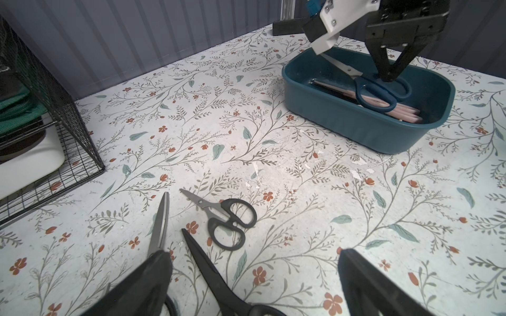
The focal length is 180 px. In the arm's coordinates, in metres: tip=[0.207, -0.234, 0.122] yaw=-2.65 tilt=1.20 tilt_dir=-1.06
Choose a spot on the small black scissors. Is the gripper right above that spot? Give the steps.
Small black scissors: pixel (227, 222)
Where the gripper would land: (260, 289)
Gap right in the picture ≈ -0.038 m
Gap up in the picture ≈ 0.062 m
Picture right, in the arm's axes = (cos(yaw), sin(yaw)) = (cos(-2.65), sin(-2.65)) = (-0.882, -0.472)
Picture up, in the arm's axes = (-sin(yaw), cos(yaw)) = (0.472, -0.882)
Move = gap right × picture right + gap up × picture up = -0.038 × (-0.882, -0.472) + 0.062 × (0.472, -0.882) = (0.063, -0.037) m
Goal = tip + move = (0.207, -0.234) + (0.063, -0.037) = (0.270, -0.271) m
Distance to move = √(0.063² + (-0.037)²) = 0.073 m
Lined up (within 0.02 m)? 0.073 ≥ 0.02, so no
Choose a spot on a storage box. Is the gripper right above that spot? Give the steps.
Storage box: pixel (355, 123)
Where the gripper would land: (260, 289)
Gap right in the picture ≈ 0.146 m
Gap up in the picture ≈ 0.179 m
Picture right, in the arm's axes = (cos(yaw), sin(yaw)) = (cos(-2.65), sin(-2.65)) = (-0.882, -0.472)
Picture up, in the arm's axes = (-sin(yaw), cos(yaw)) = (0.472, -0.882)
Move = gap right × picture right + gap up × picture up = 0.146 × (-0.882, -0.472) + 0.179 × (0.472, -0.882) = (-0.044, -0.227) m
Goal = tip + move = (0.207, -0.234) + (-0.044, -0.227) = (0.163, -0.461) m
Distance to move = √((-0.044)² + (-0.227)²) = 0.231 m
Lined up (within 0.02 m)? 0.231 ≥ 0.02, so no
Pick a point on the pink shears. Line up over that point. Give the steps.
Pink shears: pixel (402, 113)
Where the gripper would land: (260, 289)
Gap right in the picture ≈ 0.241 m
Gap up in the picture ≈ 0.217 m
Picture right, in the arm's axes = (cos(yaw), sin(yaw)) = (cos(-2.65), sin(-2.65)) = (-0.882, -0.472)
Picture up, in the arm's axes = (-sin(yaw), cos(yaw)) = (0.472, -0.882)
Move = gap right × picture right + gap up × picture up = 0.241 × (-0.882, -0.472) + 0.217 × (0.472, -0.882) = (-0.110, -0.305) m
Goal = tip + move = (0.207, -0.234) + (-0.110, -0.305) = (0.097, -0.539) m
Distance to move = √((-0.110)² + (-0.305)²) = 0.324 m
Already lined up (within 0.02 m)? 0.324 ≥ 0.02, so no
